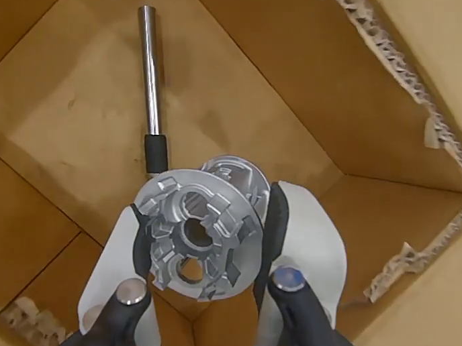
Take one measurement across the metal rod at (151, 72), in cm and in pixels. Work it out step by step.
Actual size ≈ 10.5 cm
Opposite edges: (146, 5), (157, 134)
Size in the image = √((157 − 146)² + (134 − 5)²) = 129 px
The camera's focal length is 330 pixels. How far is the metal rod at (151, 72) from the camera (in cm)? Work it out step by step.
Distance from the camera = focal length × actual size / size in the image = 330 × 10.5 / 129 = 26.9 cm
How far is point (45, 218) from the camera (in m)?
0.263
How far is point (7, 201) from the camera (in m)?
0.237
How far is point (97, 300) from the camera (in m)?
0.095
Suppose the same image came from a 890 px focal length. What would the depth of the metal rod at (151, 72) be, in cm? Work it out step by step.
Distance from the camera = focal length × actual size / size in the image = 890 × 10.5 / 129 = 72.4 cm
